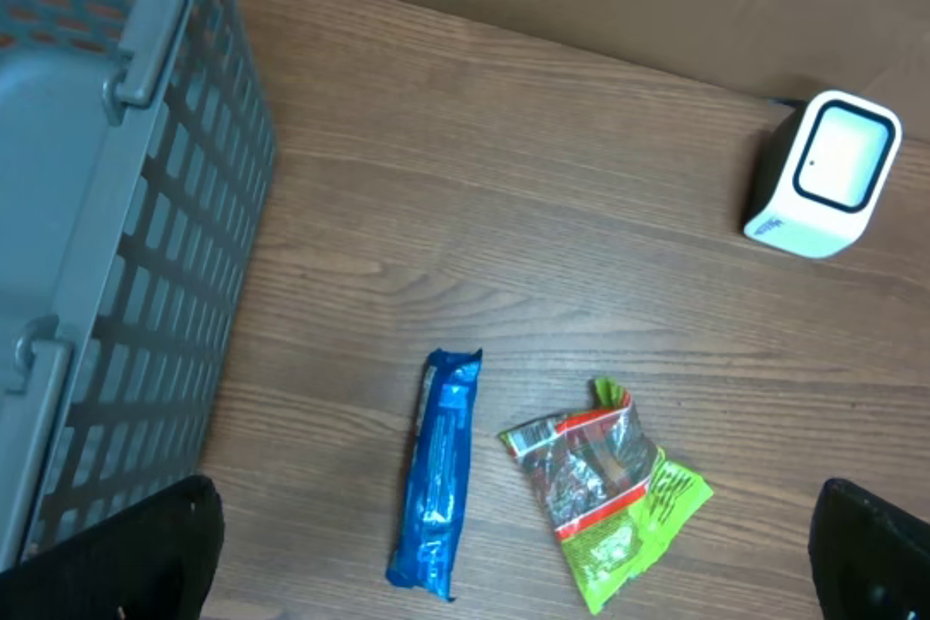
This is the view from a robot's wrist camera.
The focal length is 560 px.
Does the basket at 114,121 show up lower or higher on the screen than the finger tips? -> The basket at 114,121 is higher in the photo.
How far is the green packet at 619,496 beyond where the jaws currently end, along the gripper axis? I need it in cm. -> The green packet at 619,496: 26 cm.
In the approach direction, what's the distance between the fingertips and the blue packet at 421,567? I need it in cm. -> That'd be 22 cm.
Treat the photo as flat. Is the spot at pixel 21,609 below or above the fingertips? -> In the photo, the spot at pixel 21,609 is below the fingertips.
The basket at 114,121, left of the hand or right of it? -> That's left.
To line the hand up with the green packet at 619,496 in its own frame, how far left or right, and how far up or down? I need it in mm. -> It's 87 mm to the right and 251 mm down.
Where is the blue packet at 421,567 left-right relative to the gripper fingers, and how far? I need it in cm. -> 6 cm to the left, roughly.
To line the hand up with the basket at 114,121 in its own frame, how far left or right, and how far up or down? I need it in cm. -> To line the gripper up with the basket at 114,121 in its own frame, it should move 15 cm to the left and 4 cm up.
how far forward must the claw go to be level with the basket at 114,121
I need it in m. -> Approximately 0.15 m.
